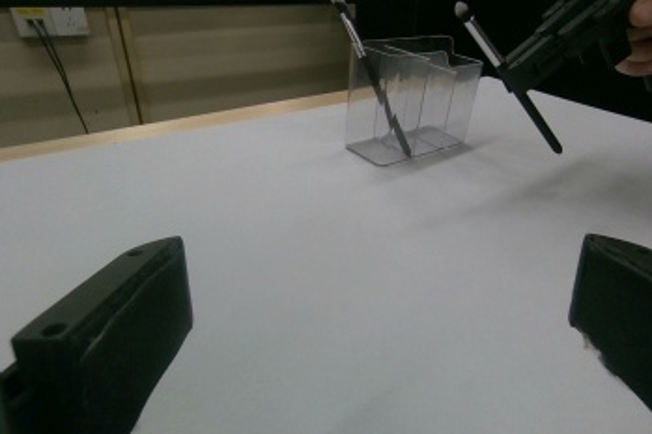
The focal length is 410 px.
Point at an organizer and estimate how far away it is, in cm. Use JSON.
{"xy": [428, 77], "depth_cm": 35.6}
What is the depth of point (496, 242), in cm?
29.3
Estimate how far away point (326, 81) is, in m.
1.792
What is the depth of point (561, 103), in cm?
58.8
